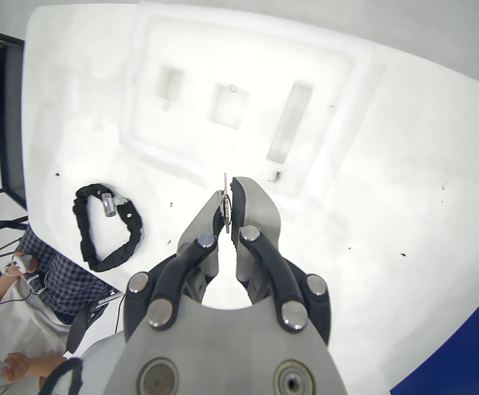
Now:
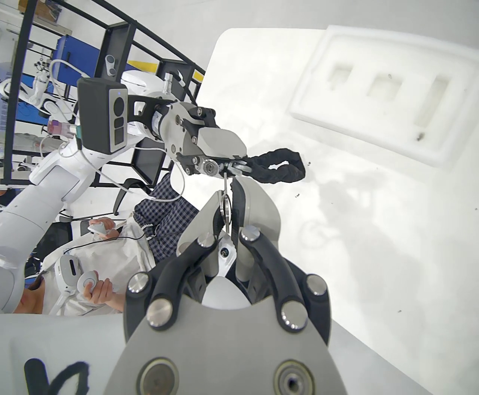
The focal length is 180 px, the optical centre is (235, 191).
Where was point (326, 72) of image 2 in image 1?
[154, 79]
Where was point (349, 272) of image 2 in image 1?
hidden
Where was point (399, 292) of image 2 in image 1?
hidden
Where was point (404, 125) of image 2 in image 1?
[258, 161]
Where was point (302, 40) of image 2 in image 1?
[122, 23]
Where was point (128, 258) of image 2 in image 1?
[23, 322]
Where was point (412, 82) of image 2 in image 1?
[262, 97]
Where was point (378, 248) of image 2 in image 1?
hidden
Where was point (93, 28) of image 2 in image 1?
out of view
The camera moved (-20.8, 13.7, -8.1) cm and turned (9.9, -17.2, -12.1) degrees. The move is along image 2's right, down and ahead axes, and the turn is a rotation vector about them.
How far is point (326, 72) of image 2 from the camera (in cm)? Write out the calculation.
Match in image 1: (154, 79)
Lens distortion: too large to triangulate
Estimated depth: about 38.2 cm
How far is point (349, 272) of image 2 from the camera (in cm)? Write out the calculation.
Match in image 1: hidden, so can't triangulate
Estimated depth: about 38.0 cm
